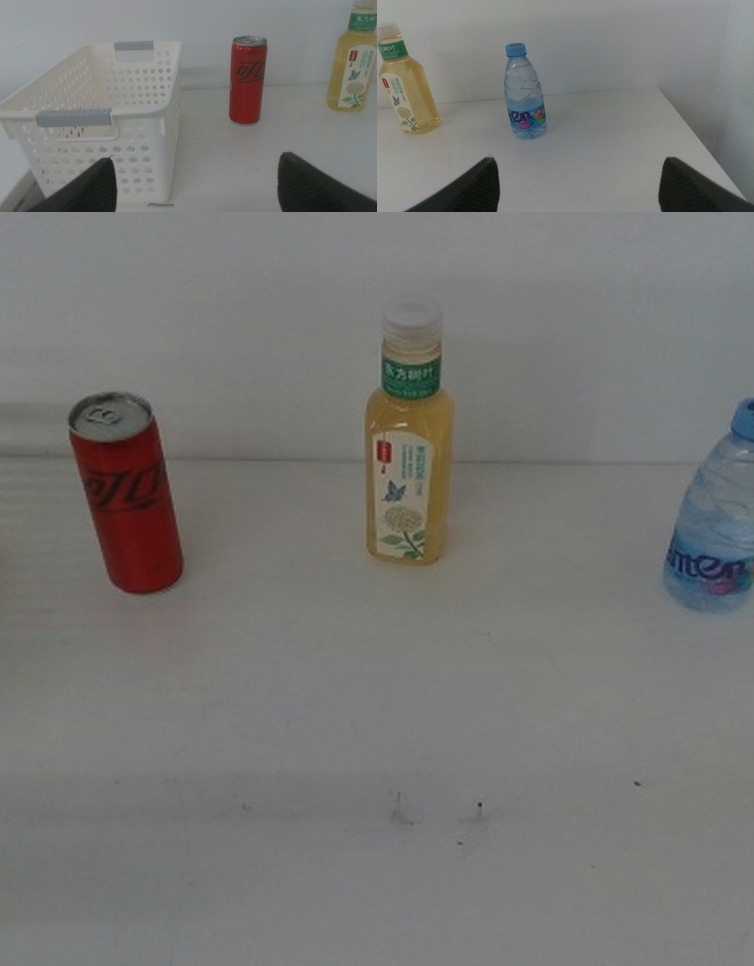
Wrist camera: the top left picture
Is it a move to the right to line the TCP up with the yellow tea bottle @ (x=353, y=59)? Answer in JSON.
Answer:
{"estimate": true}
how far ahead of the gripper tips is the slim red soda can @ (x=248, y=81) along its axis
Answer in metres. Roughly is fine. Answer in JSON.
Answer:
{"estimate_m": 0.32}
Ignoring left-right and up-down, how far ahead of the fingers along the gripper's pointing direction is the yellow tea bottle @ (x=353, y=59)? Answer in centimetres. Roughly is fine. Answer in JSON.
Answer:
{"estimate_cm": 35}
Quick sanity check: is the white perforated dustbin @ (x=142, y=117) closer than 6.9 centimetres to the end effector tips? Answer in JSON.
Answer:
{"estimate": false}
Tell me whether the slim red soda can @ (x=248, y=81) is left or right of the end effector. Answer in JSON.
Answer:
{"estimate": "right"}
